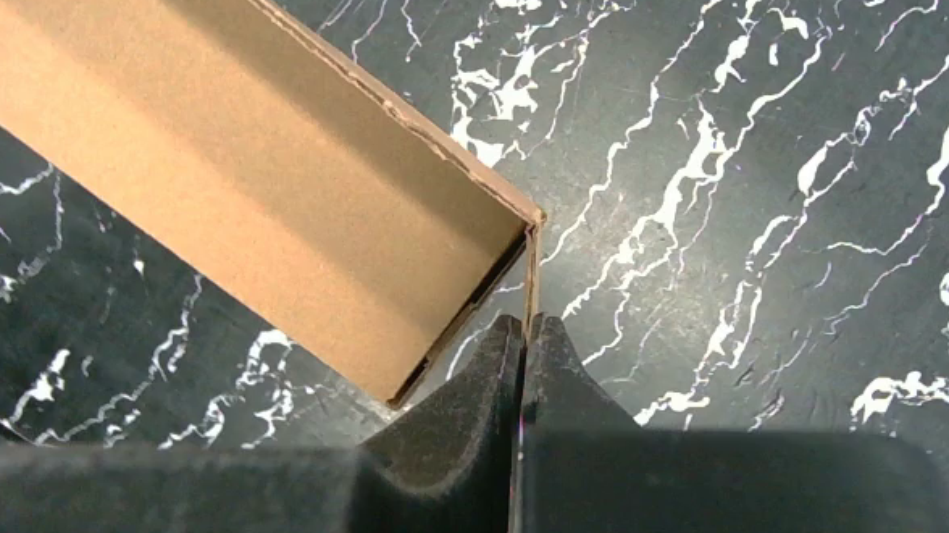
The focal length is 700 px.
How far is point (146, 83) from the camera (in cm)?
17.1
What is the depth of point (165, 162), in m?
0.17
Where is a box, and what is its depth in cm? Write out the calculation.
Pixel: (60, 5)
Opposite edges: (113, 207), (265, 0)
Apparent size = sqrt((265 - 113)^2 + (207 - 0)^2) = 257 px
Actual size ≈ 6.5 cm
Depth = focal length * actual size / apparent size = 700 * 6.5 / 257 = 17.7 cm
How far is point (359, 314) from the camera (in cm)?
17.8
